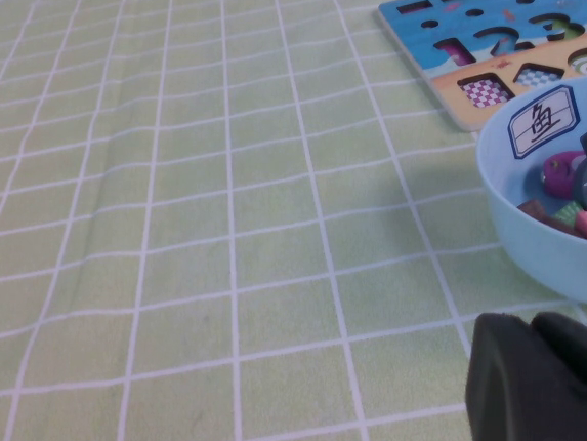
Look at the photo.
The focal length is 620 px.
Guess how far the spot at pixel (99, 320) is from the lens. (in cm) 30.4 centimeters
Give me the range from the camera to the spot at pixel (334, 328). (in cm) 27.9 centimeters
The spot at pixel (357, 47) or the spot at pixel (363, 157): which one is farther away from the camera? the spot at pixel (357, 47)
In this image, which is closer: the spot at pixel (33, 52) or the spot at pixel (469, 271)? the spot at pixel (469, 271)
